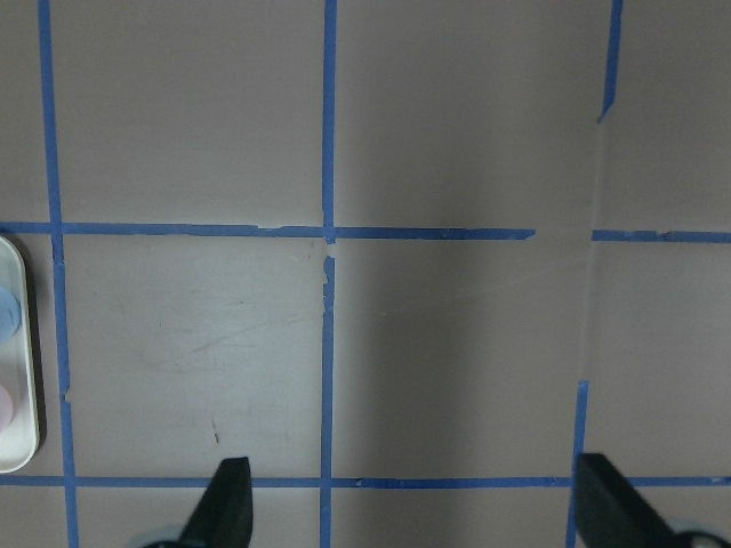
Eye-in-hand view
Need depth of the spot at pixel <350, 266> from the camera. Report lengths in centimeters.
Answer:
About 48.1cm.
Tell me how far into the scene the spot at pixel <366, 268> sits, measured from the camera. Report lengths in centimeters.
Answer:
About 48.2cm.
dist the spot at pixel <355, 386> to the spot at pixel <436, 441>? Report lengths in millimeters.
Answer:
About 95mm.
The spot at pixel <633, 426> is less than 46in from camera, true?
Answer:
Yes.
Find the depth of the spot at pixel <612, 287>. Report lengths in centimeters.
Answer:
About 48.9cm.
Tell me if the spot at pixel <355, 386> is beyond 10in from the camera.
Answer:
Yes.
